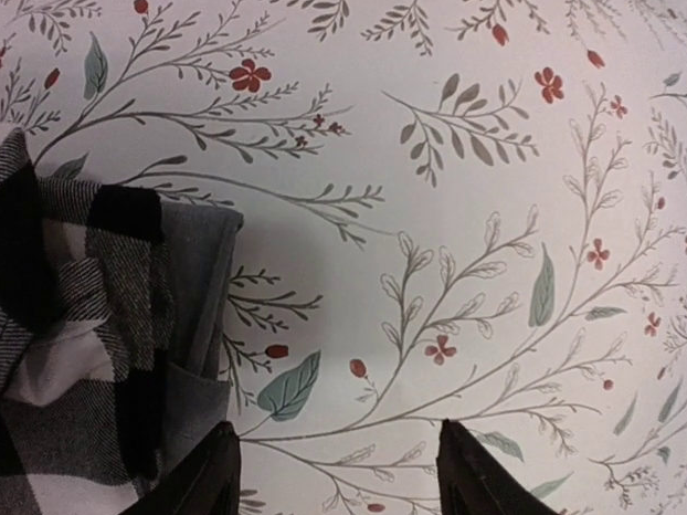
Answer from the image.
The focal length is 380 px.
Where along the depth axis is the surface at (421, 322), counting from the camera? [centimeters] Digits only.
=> 13.9
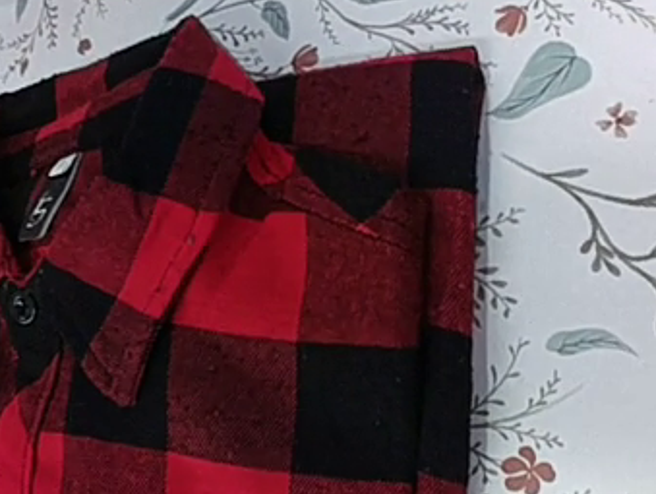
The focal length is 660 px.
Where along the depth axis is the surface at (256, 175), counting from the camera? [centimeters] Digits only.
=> 20.3
